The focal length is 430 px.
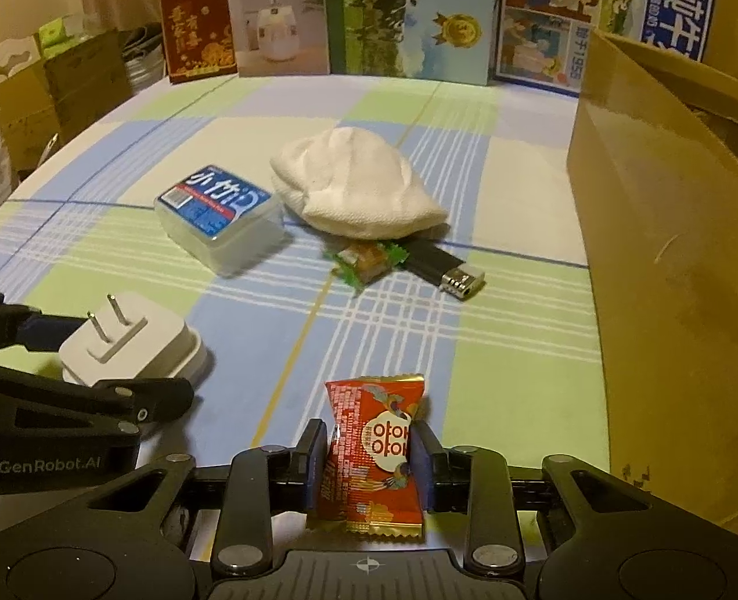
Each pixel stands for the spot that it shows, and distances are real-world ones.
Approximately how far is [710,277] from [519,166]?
26.4 centimetres

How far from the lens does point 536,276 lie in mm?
248

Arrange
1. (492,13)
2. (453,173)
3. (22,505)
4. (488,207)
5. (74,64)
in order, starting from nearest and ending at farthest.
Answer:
(22,505), (488,207), (453,173), (492,13), (74,64)

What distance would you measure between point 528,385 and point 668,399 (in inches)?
3.10

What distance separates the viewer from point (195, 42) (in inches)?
20.04

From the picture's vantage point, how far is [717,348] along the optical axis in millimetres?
94

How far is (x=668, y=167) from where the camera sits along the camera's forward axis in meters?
0.134

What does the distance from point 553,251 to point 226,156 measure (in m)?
0.285

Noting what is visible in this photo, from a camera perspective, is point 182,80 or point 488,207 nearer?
point 488,207

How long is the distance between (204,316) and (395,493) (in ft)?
0.500

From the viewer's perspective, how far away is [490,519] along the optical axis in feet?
0.215

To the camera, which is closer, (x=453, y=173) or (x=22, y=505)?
(x=22, y=505)

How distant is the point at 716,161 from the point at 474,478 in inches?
4.68

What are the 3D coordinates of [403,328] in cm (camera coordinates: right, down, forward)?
(1.7, 1.4, 22.2)

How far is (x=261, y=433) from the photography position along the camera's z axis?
179 millimetres

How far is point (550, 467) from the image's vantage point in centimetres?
8.2

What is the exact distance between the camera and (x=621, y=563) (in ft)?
0.157

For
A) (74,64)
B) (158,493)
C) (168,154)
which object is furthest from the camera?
(74,64)

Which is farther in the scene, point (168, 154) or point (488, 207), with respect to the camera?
point (168, 154)

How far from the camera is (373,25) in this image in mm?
462

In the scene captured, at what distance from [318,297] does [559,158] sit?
0.267 meters

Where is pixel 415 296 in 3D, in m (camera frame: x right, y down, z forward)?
(0.025, -0.002, 0.238)

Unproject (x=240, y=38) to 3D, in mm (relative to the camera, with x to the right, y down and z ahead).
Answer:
(-172, -358, 495)
